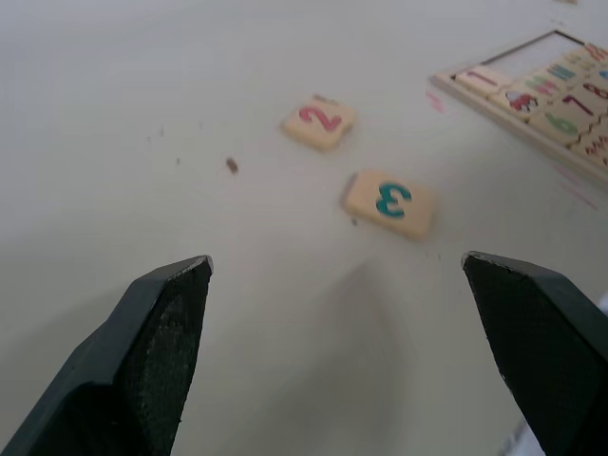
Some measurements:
> How far away from the viewer does the spot at pixel (x=566, y=172) sit? A rough figure will do.
20 cm
> Looking at this photo, what's the depth of the spot at pixel (x=330, y=160)? A rough figure will do.
18 cm
> Tell me how far into the scene the spot at pixel (x=342, y=205) sits, measured from the camera. A rough figure will do.
16 cm
> Work out how far the spot at pixel (x=408, y=224) is from the camera's viewpoint. A rough figure will do.
15 cm
> Let me know the depth of the spot at pixel (x=332, y=88). A rough figure will do.
22 cm
> From the camera, how far is the spot at pixel (x=112, y=315)? A rough figure will do.
6 cm
